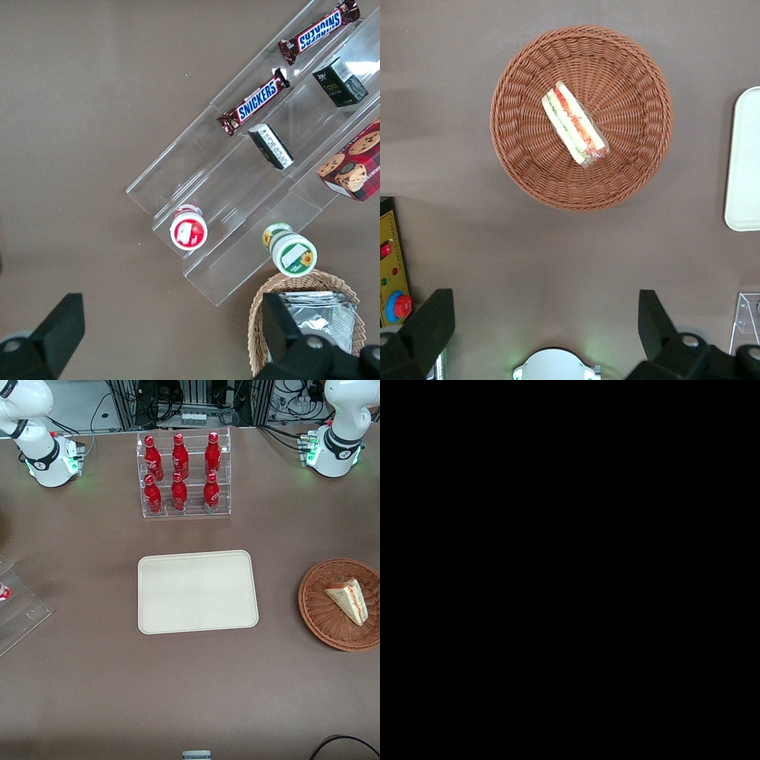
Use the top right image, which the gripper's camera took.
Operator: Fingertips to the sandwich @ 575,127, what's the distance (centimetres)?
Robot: 33.3
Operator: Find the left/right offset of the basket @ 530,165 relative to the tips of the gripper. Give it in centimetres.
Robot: left by 6.0
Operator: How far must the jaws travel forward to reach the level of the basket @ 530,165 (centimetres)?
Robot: 41.3
